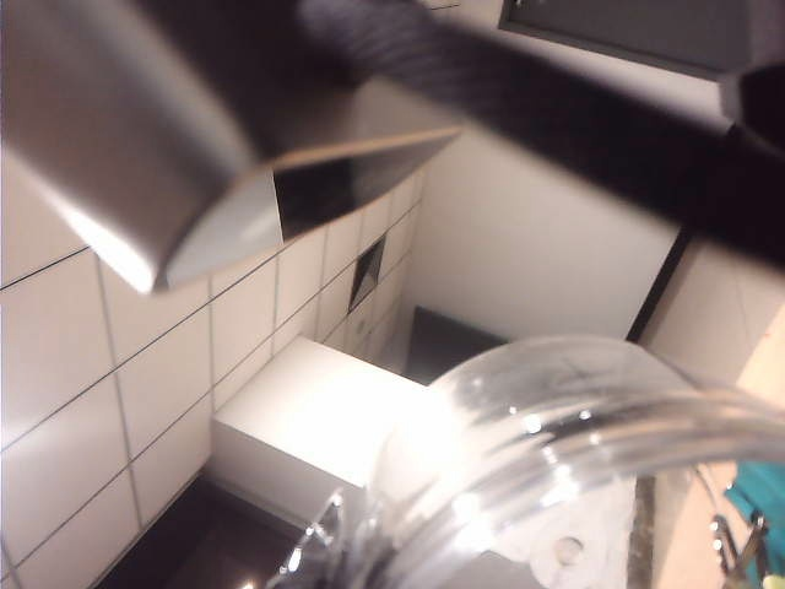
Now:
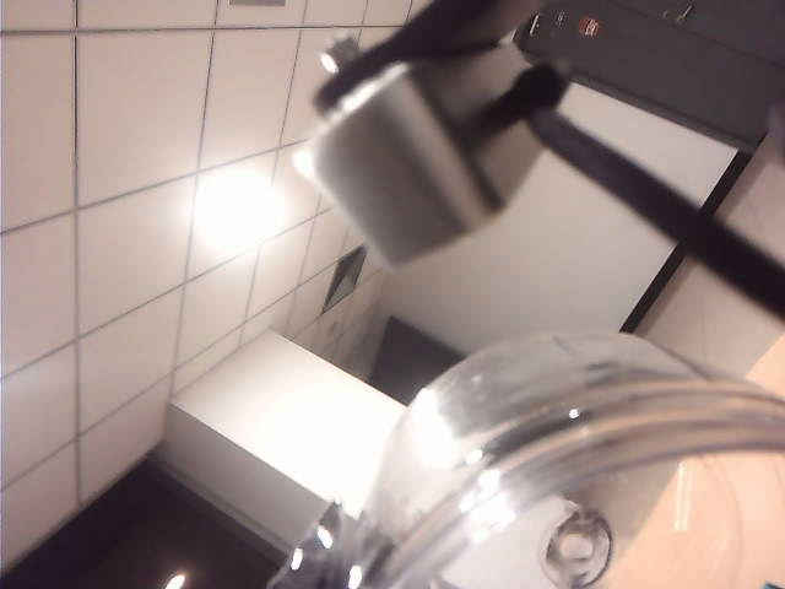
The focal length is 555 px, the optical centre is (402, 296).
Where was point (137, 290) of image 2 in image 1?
[166, 314]
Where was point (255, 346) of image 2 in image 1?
[287, 354]
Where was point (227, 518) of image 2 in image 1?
[284, 524]
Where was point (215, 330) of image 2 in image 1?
[246, 343]
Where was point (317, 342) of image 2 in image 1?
[347, 342]
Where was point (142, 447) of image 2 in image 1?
[193, 465]
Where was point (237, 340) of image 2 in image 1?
[269, 350]
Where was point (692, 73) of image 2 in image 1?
[690, 17]
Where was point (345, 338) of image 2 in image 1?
[374, 334]
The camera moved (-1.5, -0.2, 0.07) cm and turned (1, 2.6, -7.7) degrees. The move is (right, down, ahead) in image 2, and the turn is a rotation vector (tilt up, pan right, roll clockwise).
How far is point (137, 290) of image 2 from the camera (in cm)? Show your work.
In image 1: (166, 314)
Lens distortion: small
Corrected for the turn = (166, 314) rotated by (-1, -2.6, 7.7) degrees = (135, 290)
Disparity in x = 135 − 137 = -2 px, too small to triangulate
Estimated depth ≈ 213.8 cm
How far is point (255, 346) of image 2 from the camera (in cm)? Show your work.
In image 1: (287, 354)
Lens distortion: small
Corrected for the turn = (287, 354) rotated by (-1, -2.6, 7.7) degrees = (253, 347)
Disparity in x = 253 − 255 = -2 px, too small to triangulate
Estimated depth ≈ 327.5 cm
